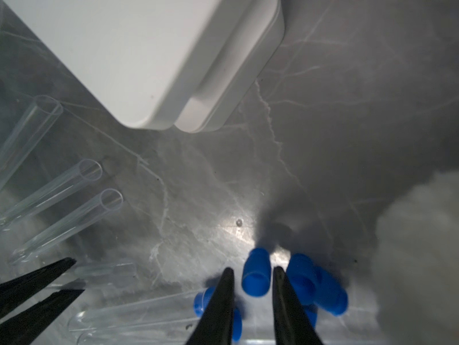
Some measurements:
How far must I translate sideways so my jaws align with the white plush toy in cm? right 8.9 centimeters
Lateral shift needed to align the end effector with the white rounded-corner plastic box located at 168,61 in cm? left 2.2 centimeters
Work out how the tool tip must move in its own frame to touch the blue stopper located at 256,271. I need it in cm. right 0.4 centimeters / up 0.2 centimeters / forward 0.3 centimeters
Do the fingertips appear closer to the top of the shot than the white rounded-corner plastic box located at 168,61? no
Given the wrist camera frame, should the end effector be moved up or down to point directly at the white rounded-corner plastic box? up
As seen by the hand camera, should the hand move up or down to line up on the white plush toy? up
